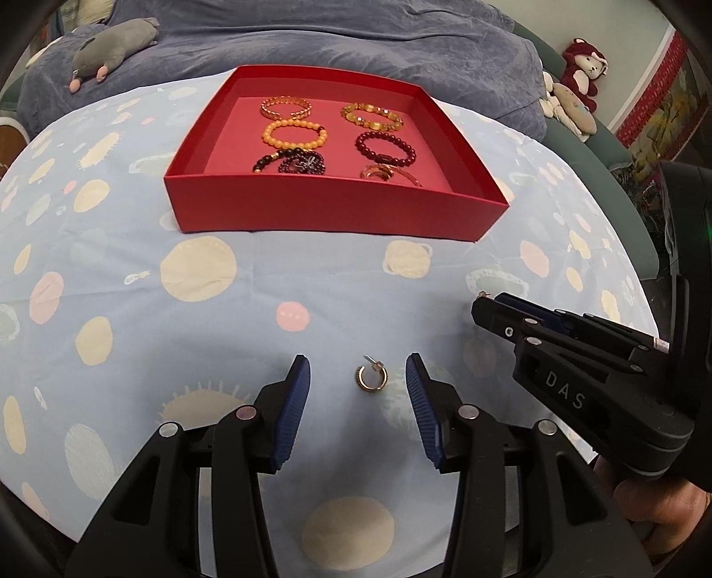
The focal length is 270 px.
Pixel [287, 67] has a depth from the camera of 249 millimeters.
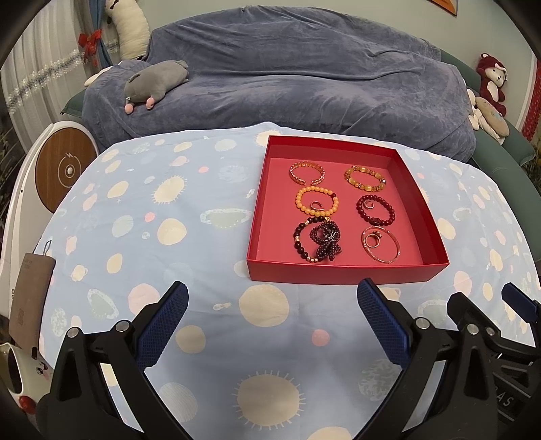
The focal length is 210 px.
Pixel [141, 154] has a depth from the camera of 420 millimeters.
